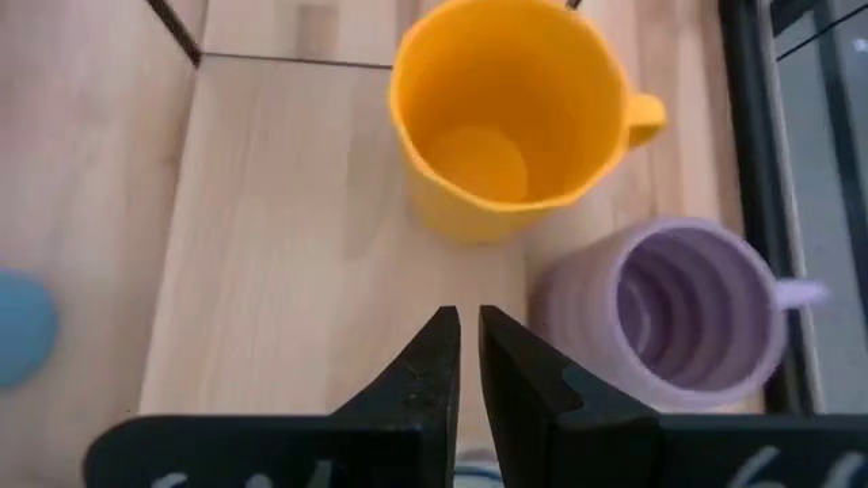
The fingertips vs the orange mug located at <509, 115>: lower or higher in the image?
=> The fingertips are lower in the image.
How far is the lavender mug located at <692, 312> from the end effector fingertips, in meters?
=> Looks like 0.178 meters.
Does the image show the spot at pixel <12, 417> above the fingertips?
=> No.
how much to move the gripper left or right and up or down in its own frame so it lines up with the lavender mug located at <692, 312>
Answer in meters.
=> It's 0.128 meters right and 0.058 meters down.
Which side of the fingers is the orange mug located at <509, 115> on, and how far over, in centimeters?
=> About 2.9 centimeters right, I think.
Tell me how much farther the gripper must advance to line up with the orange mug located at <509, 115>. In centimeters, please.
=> About 13.9 centimeters along the axis.
